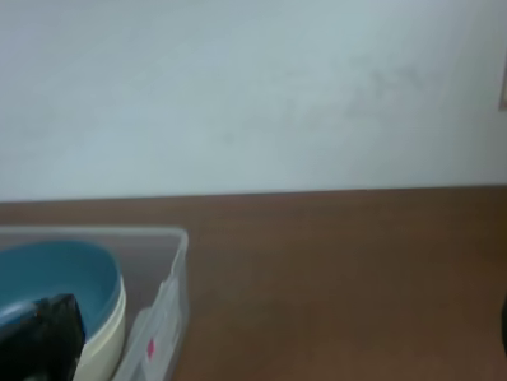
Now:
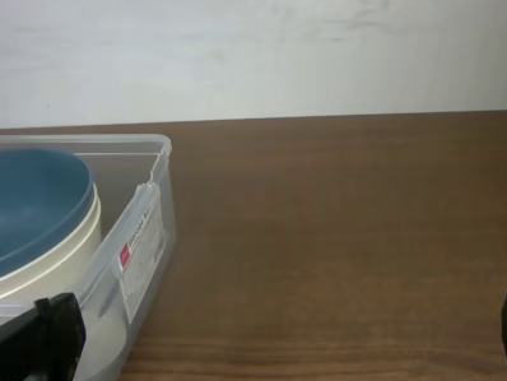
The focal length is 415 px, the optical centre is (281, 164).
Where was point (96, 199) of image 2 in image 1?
[123, 291]
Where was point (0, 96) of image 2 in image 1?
[27, 172]
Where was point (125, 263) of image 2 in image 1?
[151, 354]
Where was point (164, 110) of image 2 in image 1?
[177, 185]
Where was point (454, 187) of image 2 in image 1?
[441, 268]
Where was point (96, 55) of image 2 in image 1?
[116, 137]
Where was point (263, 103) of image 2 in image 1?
[267, 180]
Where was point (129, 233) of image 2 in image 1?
[154, 328]
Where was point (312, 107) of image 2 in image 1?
[313, 183]
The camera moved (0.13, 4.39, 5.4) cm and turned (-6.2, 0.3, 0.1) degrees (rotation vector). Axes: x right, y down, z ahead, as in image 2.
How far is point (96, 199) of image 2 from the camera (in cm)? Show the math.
Match in image 1: (123, 291)
Lens distortion: small
With the camera's turn undone = (123, 291) rotated by (6.2, -0.3, -0.1) degrees = (125, 244)
Shift in y = 244 − 199 = 45 px
Pixels from centre = 244 − 164 = 80 px
Depth = (focal length × move down − pixels from centre × move ahead) / shift = (415 × 4.39 − 80 × 5.4) / 45 = (1821.85 − 432) / 45 = 1389.85 / 45 = 30.9 cm
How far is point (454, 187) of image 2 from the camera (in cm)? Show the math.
Match in image 1: (441, 268)
Lens distortion: small
With the camera's turn undone = (441, 268) rotated by (6.2, -0.3, -0.1) degrees = (435, 221)
Shift in y = 221 − 187 = 34 px
Pixels from centre = 221 − 164 = 57 px
Depth = (focal length × move down − pixels from centre × move ahead) / shift = (415 × 4.39 − 57 × 5.4) / 34 = (1821.85 − 307.8) / 34 = 1514.05 / 34 = 44.5 cm
